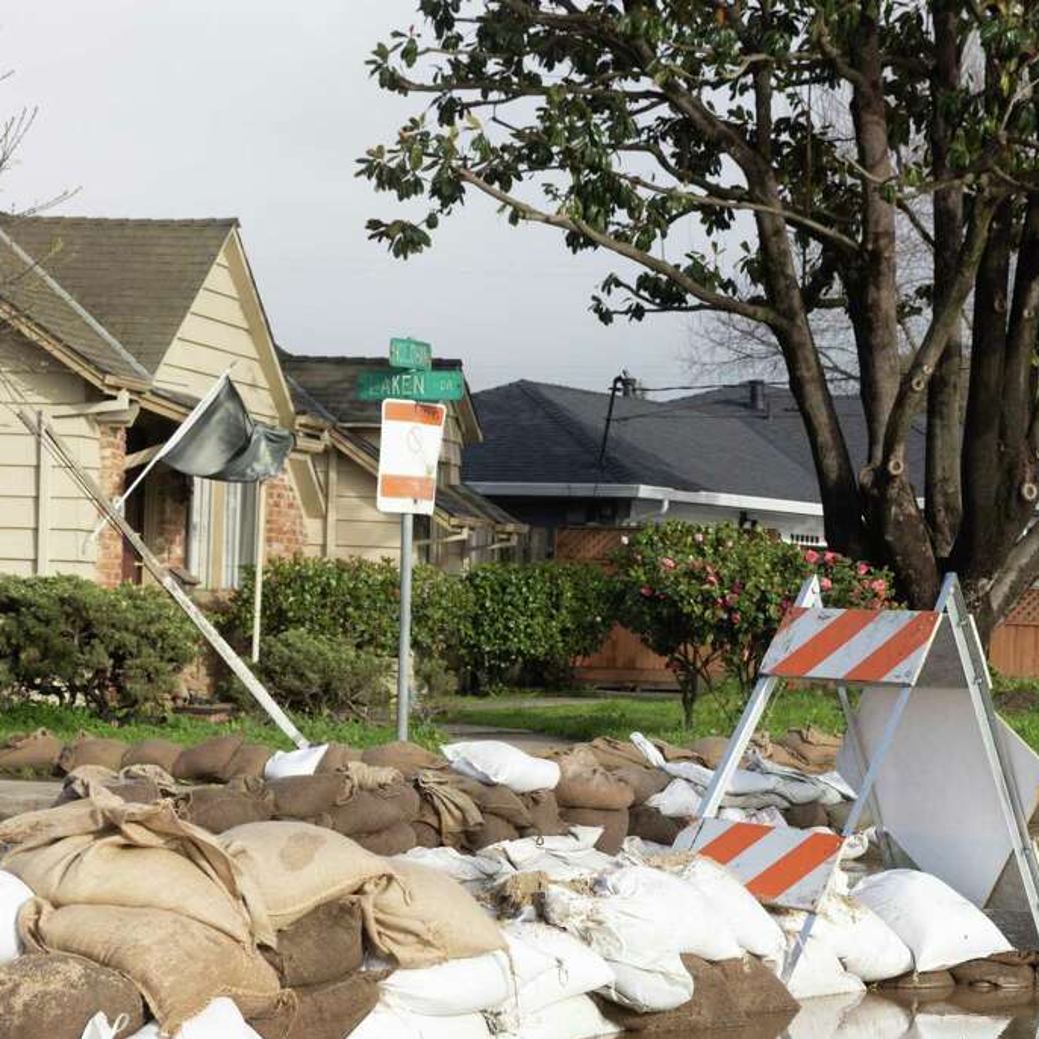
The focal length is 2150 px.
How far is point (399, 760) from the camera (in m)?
9.422
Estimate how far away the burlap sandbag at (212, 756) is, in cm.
1035.9
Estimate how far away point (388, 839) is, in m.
8.258
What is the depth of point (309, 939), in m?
5.918
